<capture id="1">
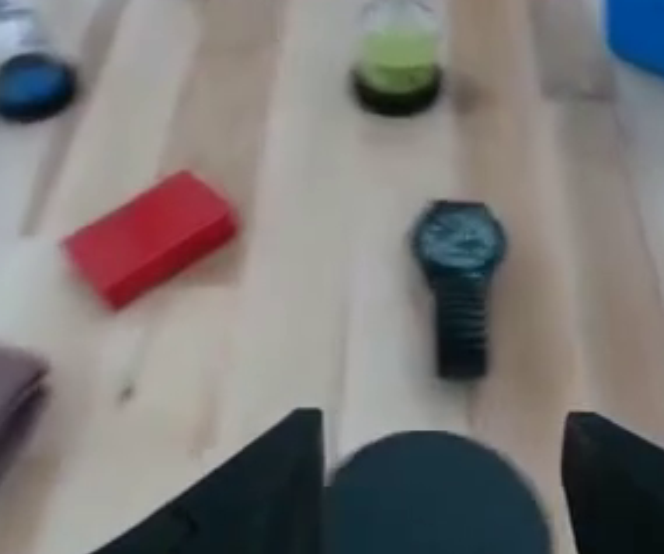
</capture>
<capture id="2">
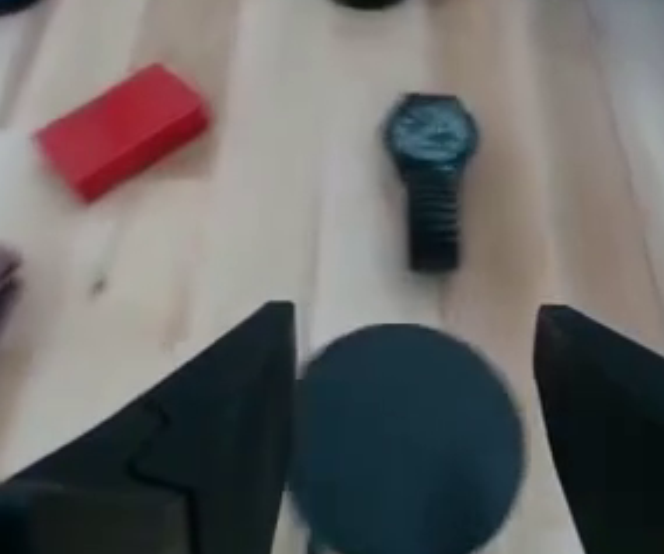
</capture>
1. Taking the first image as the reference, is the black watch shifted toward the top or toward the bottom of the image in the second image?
toward the top
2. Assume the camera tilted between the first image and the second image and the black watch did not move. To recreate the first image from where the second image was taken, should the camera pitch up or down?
up
